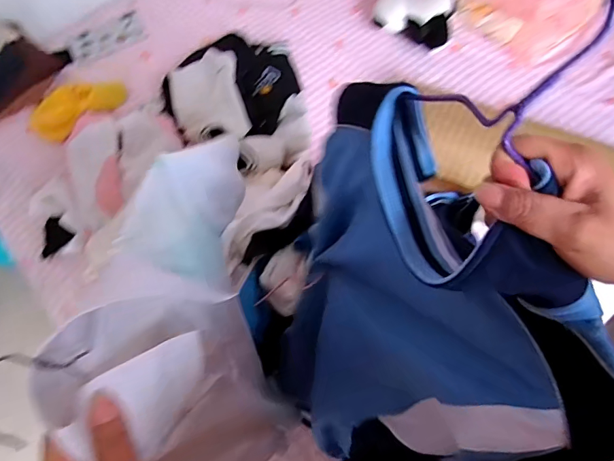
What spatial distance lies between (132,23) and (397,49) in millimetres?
870

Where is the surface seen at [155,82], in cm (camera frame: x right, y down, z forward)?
(-45.3, -44.5, 126.5)

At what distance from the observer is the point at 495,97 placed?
1.16 m

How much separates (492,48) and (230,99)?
793 millimetres

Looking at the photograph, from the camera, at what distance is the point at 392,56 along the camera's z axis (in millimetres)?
1252

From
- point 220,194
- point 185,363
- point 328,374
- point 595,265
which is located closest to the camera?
point 595,265

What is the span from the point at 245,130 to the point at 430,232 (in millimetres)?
792

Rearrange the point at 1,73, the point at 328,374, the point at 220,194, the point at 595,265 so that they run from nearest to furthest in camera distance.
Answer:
the point at 595,265 < the point at 220,194 < the point at 328,374 < the point at 1,73

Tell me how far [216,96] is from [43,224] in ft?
1.78

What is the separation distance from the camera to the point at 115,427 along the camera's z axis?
281 mm

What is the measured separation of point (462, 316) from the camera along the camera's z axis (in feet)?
1.13

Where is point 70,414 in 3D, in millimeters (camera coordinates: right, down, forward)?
(-145, 113, 266)

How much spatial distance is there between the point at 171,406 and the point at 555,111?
4.188 ft

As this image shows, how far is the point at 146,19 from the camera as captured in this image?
1.38m

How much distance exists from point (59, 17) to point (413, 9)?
1.16m

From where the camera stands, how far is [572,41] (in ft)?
3.87

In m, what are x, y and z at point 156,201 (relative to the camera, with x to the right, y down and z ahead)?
(-0.141, -0.027, 0.399)

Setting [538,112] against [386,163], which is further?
[538,112]

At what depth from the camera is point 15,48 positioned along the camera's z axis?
120.9 cm

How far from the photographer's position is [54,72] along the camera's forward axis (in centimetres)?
129.2

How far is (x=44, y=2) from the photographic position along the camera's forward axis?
1.37m

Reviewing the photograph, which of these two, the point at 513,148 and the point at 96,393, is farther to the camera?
the point at 96,393

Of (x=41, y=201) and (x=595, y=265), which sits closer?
(x=595, y=265)
